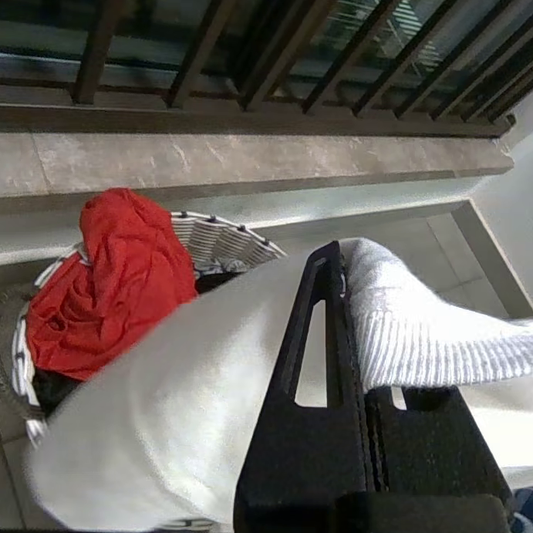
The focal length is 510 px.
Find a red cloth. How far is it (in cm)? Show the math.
Pixel: (102, 302)
Opposite edges: (27, 338), (171, 226)
Size in the image = sqrt((171 - 27)^2 + (338 - 226)^2) = 182 px
Actual size ≈ 19.2 cm
Distance from the camera = focal length * actual size / size in the image = 510 * 19.2 / 182 = 53.8 cm
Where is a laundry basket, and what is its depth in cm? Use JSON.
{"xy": [214, 239], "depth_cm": 68.9}
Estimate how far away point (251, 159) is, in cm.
82.6
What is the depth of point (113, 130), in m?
0.695
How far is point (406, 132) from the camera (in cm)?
109.0
